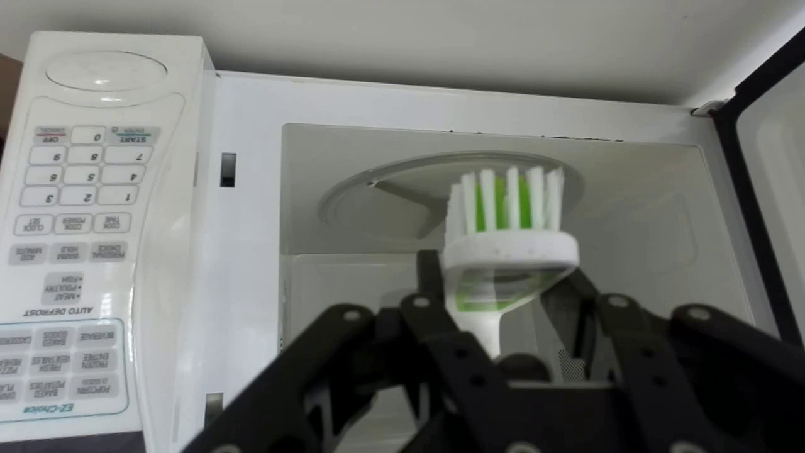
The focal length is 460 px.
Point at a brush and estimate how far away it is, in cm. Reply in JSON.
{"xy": [512, 248], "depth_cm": 14.1}
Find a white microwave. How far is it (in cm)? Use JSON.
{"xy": [378, 101], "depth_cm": 34.2}
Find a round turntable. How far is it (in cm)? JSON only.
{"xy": [452, 167], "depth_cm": 40.0}
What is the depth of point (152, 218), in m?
0.24
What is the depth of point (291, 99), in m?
0.32
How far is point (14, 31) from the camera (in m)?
0.30
